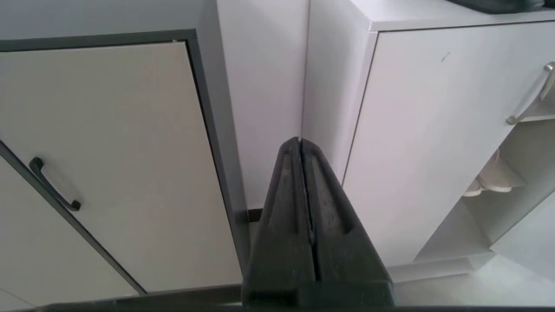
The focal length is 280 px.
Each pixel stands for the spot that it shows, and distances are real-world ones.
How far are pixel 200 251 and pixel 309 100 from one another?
0.39m

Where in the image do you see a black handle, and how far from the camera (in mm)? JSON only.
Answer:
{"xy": [50, 185], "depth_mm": 384}

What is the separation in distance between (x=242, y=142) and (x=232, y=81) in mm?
180

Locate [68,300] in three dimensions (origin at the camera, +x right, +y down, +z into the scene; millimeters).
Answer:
(-499, 337, 670)

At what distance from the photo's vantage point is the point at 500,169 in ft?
2.23

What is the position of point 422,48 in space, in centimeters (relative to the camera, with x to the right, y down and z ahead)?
(16.2, -12.3, 31.0)

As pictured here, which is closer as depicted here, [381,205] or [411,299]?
[381,205]

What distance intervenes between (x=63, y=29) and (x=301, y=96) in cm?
46.8

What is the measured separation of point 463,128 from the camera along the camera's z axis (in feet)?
1.33

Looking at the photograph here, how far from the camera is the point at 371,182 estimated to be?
472 millimetres

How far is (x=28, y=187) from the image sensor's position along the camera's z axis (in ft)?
1.30

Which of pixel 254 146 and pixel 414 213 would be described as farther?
pixel 254 146

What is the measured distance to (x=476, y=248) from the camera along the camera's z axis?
0.77 metres

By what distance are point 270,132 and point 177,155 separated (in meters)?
0.37

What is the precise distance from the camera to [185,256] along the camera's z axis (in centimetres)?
59.3

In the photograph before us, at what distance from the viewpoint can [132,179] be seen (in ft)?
1.36

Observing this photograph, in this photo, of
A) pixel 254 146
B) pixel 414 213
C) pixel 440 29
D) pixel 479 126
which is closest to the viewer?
pixel 440 29

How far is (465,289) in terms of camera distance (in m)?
0.84
